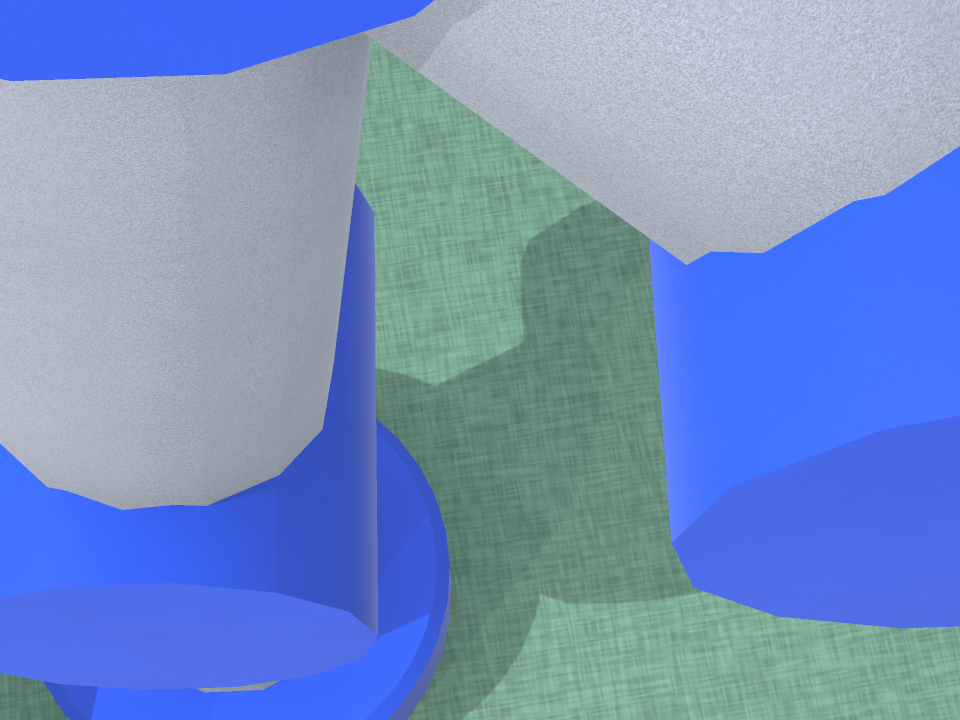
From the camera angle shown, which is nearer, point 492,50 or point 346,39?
point 492,50

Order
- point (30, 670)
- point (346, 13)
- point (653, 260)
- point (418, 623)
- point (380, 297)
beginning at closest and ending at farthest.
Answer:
point (346, 13) < point (653, 260) < point (30, 670) < point (418, 623) < point (380, 297)

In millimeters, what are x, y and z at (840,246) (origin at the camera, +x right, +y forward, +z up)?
(41, 203, 13)

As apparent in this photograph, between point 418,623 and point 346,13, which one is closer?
point 346,13

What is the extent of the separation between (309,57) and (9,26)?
6.4 centimetres

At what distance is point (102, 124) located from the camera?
23.1 centimetres

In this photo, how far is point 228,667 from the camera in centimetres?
44.1

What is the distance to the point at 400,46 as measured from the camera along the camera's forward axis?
199 mm

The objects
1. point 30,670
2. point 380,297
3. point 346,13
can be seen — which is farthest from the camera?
point 380,297

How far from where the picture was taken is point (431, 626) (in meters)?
0.551

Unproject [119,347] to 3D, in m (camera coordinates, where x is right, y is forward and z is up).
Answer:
(-0.060, 0.298, 0.002)

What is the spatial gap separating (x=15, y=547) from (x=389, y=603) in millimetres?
190

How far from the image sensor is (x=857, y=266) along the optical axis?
0.201 meters

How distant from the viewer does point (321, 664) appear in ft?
1.448

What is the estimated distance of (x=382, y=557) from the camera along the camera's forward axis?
0.558 m

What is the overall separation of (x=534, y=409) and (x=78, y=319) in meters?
0.338

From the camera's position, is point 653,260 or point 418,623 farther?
point 418,623

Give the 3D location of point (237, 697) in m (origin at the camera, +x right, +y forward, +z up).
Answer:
(-0.073, 0.541, -0.101)

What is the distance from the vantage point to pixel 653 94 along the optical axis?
0.192m

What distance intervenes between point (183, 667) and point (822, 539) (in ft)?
0.805

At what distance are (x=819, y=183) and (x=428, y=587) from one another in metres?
0.368

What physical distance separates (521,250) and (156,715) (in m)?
0.207

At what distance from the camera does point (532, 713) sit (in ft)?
1.885
